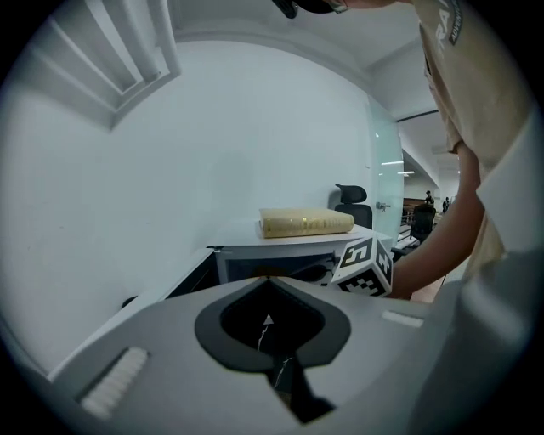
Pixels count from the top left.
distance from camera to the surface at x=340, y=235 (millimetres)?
Looks like 273mm.
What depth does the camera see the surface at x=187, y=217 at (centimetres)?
Somewhere near 73.4cm.
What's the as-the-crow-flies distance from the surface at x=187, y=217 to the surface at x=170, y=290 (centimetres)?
Estimated: 76.8cm.
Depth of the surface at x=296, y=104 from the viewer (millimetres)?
It's roughly 821mm from the lens.
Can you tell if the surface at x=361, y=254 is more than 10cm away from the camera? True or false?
true
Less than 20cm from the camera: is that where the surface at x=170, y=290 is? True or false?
true
